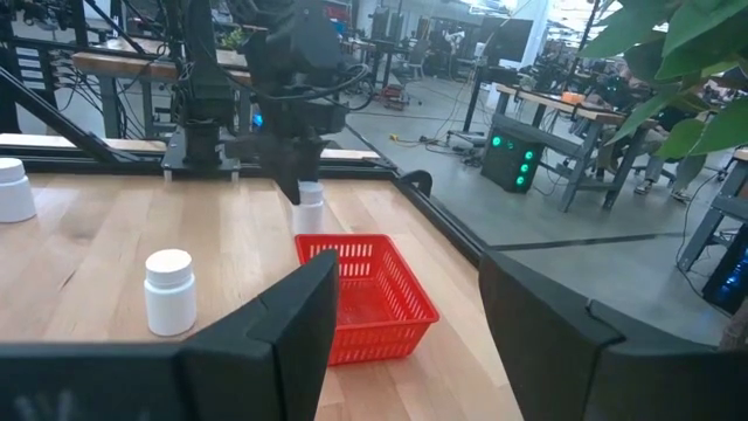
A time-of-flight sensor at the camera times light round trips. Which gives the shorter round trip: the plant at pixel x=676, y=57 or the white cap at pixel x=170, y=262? The plant.
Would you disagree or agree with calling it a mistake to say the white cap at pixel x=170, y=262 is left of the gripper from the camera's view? Disagree.
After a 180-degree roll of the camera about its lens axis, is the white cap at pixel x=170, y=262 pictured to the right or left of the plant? Right.
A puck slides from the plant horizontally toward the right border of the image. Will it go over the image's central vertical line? No.
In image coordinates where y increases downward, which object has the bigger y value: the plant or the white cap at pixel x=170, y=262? The white cap.
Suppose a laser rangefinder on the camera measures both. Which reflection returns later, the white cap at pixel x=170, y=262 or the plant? The white cap.
